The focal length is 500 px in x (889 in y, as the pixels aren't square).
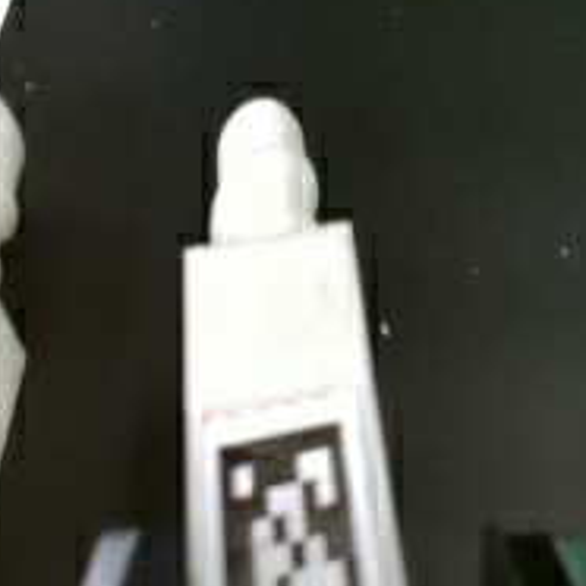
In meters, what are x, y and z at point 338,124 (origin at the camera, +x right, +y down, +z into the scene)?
(0.013, -0.027, 0.139)

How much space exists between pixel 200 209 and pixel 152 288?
0.056 ft

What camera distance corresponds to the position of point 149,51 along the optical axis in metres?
0.148

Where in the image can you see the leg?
(278, 398)

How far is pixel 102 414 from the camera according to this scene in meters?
0.111

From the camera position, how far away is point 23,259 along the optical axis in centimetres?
12.4

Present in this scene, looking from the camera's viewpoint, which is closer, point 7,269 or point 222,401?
point 222,401

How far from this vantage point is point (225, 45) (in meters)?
0.149

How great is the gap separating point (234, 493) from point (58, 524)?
0.136 feet

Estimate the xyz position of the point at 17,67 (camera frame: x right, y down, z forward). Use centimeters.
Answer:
(-7.9, -3.6, 14.6)

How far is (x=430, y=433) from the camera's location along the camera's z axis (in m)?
0.109

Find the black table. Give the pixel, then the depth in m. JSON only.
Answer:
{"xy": [486, 241], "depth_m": 0.126}

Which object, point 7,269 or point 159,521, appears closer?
point 159,521

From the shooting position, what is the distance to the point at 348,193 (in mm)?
131

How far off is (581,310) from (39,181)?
0.138 metres

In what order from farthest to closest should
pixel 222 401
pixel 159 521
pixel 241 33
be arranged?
1. pixel 241 33
2. pixel 159 521
3. pixel 222 401

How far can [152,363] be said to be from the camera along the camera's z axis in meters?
0.115

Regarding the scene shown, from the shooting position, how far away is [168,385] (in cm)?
11.3

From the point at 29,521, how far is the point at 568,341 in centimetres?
12.1
